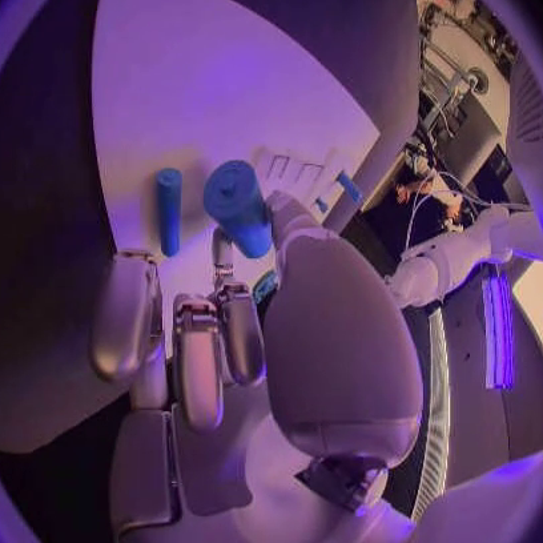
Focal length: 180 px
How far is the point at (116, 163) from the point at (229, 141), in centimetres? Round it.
I'd say 7 centimetres.

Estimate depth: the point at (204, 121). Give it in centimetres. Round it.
It's 8 centimetres away.

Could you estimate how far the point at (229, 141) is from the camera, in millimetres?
Around 102 millimetres.

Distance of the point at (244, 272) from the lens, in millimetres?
Looks like 264 millimetres.

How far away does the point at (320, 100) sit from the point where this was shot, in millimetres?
Roughly 124 millimetres.

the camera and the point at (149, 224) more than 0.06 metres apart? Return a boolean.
True

